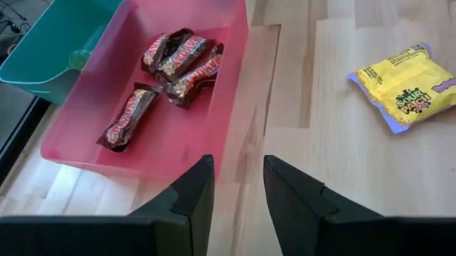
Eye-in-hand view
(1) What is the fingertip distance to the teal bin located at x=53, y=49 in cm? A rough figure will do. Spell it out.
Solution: Forty-three centimetres
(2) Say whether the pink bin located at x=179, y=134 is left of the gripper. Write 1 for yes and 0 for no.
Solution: 1
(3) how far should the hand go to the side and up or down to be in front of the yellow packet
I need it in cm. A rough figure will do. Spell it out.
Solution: Right: sixteen centimetres, up: one centimetre
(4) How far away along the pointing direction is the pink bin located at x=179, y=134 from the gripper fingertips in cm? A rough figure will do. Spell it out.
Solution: Seventeen centimetres
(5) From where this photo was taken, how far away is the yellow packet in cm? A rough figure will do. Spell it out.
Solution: Twenty-two centimetres
